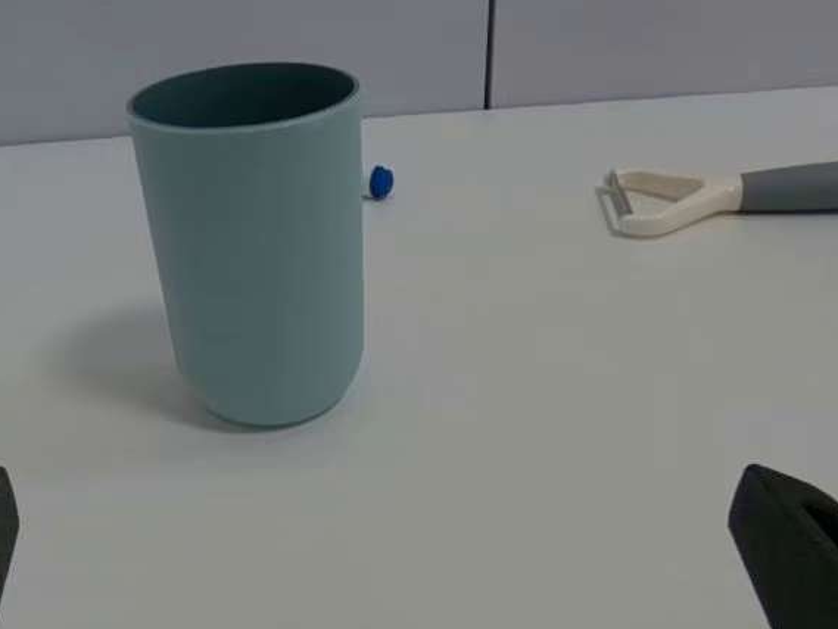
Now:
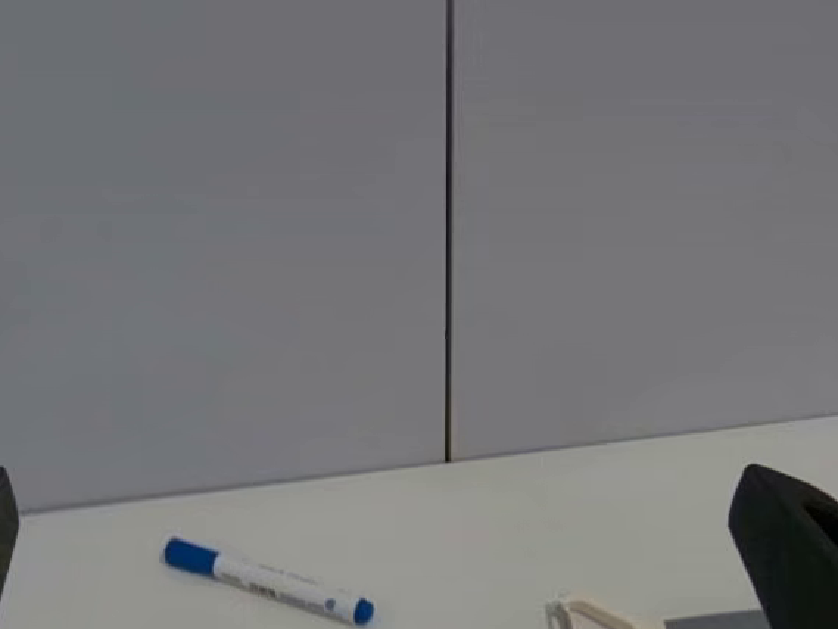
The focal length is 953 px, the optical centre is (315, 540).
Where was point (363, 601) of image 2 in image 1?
[379, 169]
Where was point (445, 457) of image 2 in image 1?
[483, 105]
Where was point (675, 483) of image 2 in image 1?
[747, 119]
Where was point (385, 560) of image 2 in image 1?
[412, 166]
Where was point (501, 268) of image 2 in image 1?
out of view
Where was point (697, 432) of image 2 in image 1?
[772, 91]
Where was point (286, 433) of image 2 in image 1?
[310, 52]
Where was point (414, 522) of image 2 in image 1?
[448, 145]
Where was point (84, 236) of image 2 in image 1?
out of view
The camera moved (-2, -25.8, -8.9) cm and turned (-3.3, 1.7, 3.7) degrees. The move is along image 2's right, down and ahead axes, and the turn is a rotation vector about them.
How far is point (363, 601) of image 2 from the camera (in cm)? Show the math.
Match in image 1: (379, 169)
Lens distortion: small
Corrected for the turn = (379, 169) rotated by (3.3, -1.7, -3.7) degrees = (325, 102)
Shift in y = 102 - 601 = -499 px
Pixels from centre = 102 - 540 = -438 px
Depth = (focal length * move down - pixels from centre * move ahead) / shift = (953 * (-25.8) - (-438) * (-8.9)) / (-499) = (-24587.4 - 3898.2) / (-499) = -28485.6 / (-499) = 57.1 cm
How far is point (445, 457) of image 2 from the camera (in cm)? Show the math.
Match in image 1: (483, 105)
Lens distortion: small
Corrected for the turn = (483, 105) rotated by (3.3, -1.7, -3.7) degrees = (428, 30)
Shift in y = 30 - 457 = -427 px
Pixels from centre = 30 - 540 = -510 px
Depth = (focal length * move down - pixels from centre * move ahead) / shift = (953 * (-25.8) - (-510) * (-8.9)) / (-427) = (-24587.4 - 4539) / (-427) = -29126.4 / (-427) = 68.2 cm
